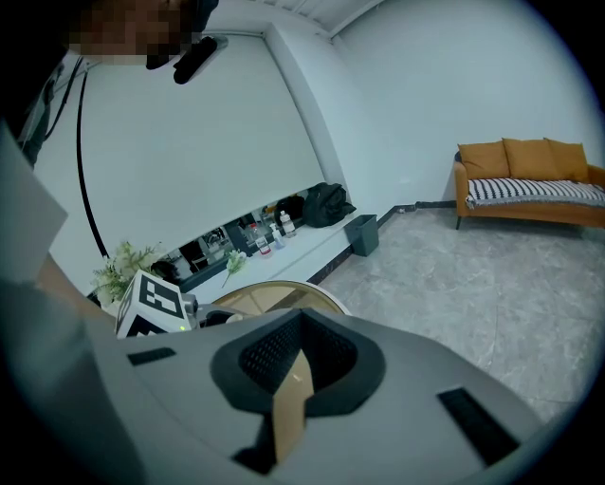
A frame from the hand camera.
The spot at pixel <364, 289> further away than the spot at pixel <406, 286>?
yes
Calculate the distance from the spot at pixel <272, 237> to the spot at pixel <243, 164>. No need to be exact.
Close to 25 inches.
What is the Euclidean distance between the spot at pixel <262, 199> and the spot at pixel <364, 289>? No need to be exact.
Around 37 inches, point to point.
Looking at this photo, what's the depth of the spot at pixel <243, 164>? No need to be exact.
34 inches, roughly.
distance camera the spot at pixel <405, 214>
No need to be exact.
The camera is 64 inches from the spot at pixel <405, 214>.
